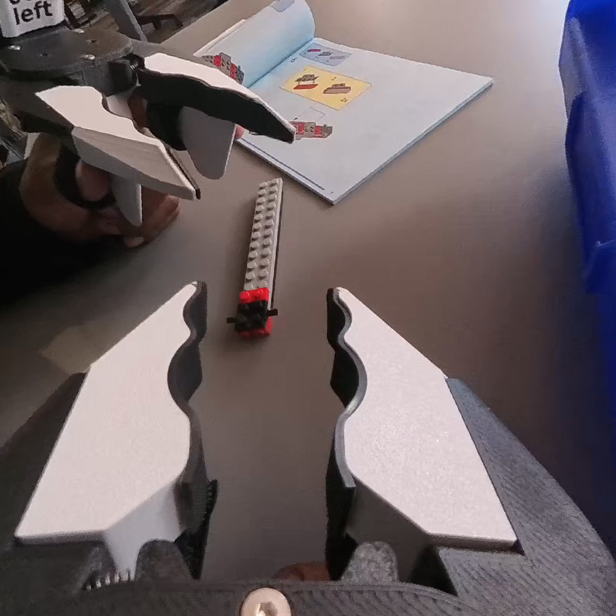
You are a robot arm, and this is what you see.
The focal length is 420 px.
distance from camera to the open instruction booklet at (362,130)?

0.29 m

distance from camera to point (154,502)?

0.06 m

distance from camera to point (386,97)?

0.31 m

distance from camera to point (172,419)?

0.08 m

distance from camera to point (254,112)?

0.22 m

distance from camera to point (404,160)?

0.26 m

